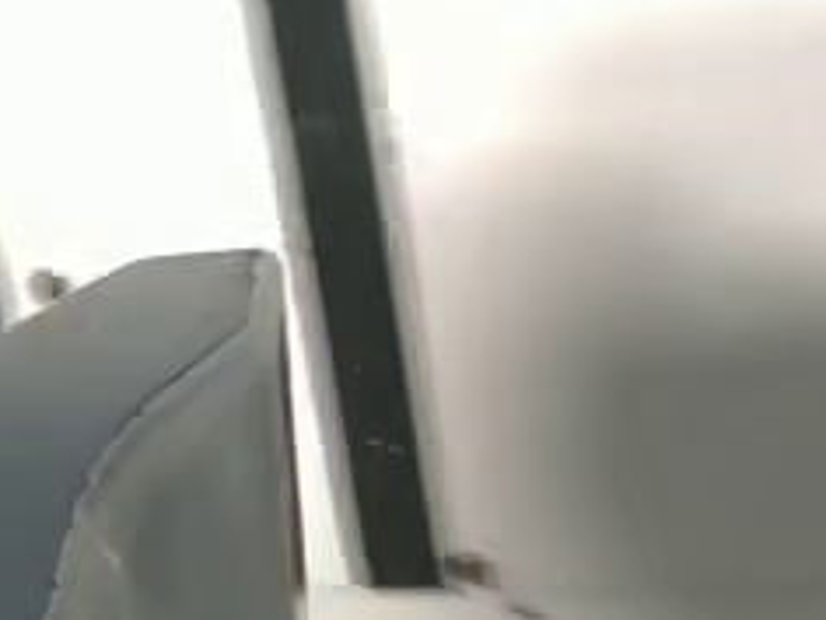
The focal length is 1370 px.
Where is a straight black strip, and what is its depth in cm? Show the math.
Pixel: (327, 152)
Endpoints: (287, 228), (387, 210)
Apparent size = √((387 - 287)² + (228 - 210)²) = 102 px
True size ≈ 1.9 cm
Distance from the camera = focal length × true size / apparent size = 1370 × 1.9 / 102 = 25.5 cm
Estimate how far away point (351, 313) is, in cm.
26.7
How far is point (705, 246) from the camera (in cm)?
24.4
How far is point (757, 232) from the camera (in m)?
0.240
